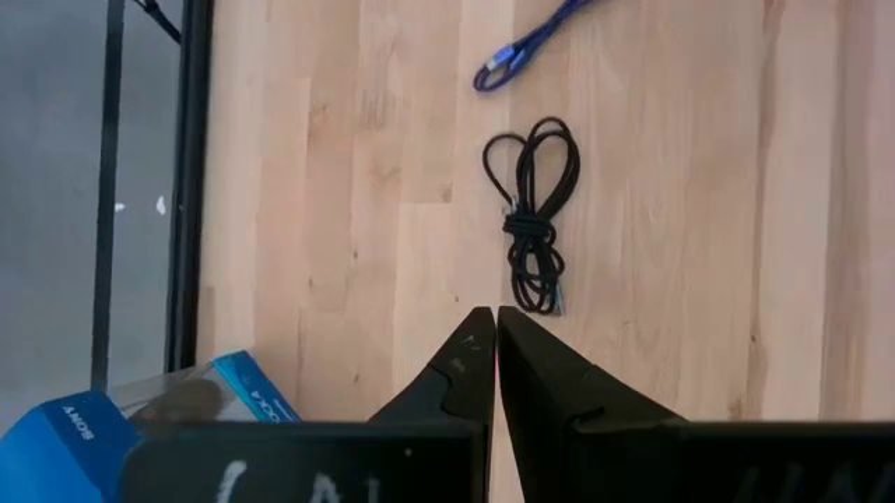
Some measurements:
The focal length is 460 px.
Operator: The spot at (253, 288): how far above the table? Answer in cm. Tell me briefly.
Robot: It's 0.0 cm up.
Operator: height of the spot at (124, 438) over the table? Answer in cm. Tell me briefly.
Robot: It's 14.6 cm up.
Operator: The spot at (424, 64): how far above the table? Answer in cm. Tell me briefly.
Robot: It's 0.0 cm up.
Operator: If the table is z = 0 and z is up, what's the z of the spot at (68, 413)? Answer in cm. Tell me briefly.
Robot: It's 16.2 cm up.
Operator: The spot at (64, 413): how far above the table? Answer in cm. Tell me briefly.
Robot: It's 16.4 cm up.
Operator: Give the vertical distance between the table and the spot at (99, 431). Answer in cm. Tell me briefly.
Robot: It's 15.5 cm up.
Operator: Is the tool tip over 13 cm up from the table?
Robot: yep
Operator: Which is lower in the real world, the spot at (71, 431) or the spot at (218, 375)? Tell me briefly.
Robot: It's the spot at (218, 375).
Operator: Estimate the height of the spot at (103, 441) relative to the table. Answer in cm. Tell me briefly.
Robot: Its height is 15.7 cm.
